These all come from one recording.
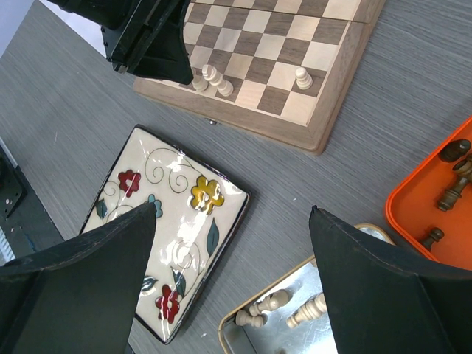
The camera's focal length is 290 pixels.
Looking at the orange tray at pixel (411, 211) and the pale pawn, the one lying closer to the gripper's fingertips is the pale pawn.
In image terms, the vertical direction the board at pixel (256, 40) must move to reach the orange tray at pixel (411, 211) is down.
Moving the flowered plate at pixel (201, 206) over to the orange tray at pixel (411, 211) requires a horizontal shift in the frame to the right.
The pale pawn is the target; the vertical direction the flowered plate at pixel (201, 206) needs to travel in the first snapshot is down.
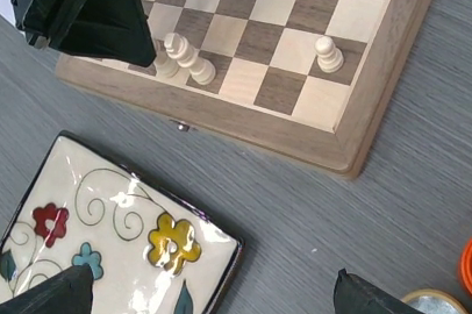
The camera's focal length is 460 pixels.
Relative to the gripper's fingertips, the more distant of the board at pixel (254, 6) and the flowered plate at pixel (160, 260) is the board.
